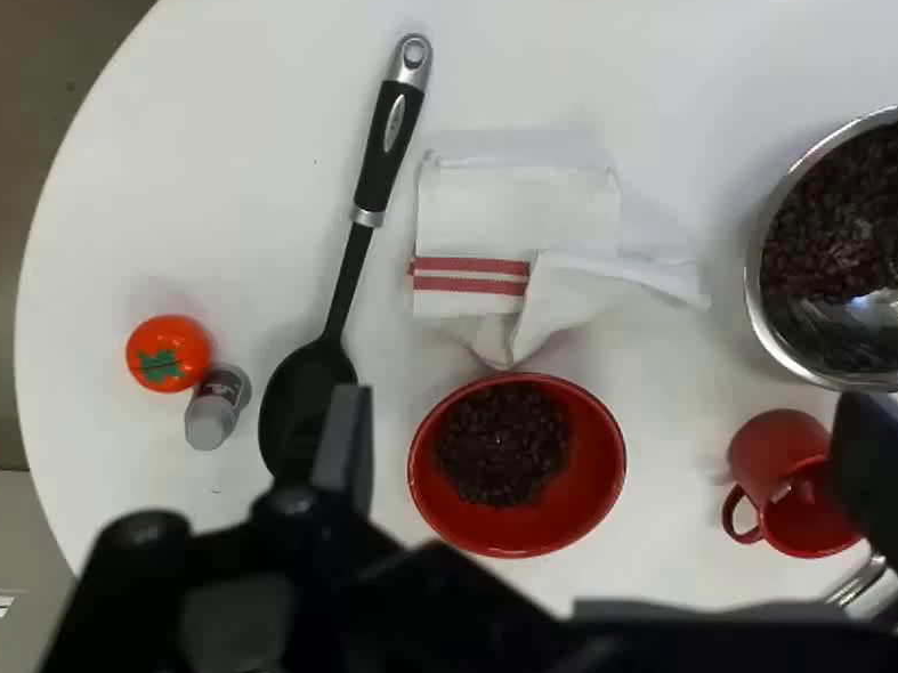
Give your best guess for how wide the red bowl is.
(A) 0.098m (B) 0.236m (C) 0.152m (D) 0.365m
C
Estimate how far from the lens the red bowl is.
(A) 0.936m (B) 0.604m
B
distance camera the towel
(A) 0.815m (B) 0.251m (C) 0.550m (D) 0.372m
C
Judging from the image, how far is the red mug near column 776, row 446 from the towel near column 516, row 208?
(A) 0.246m (B) 0.126m
A
How far is the red mug from where the picture was taken?
(A) 1.902m (B) 0.581m (C) 1.051m (D) 3.442m
B
Estimate depth: the small grey shaker.
(A) 0.216m (B) 0.596m (C) 0.359m (D) 0.990m
B
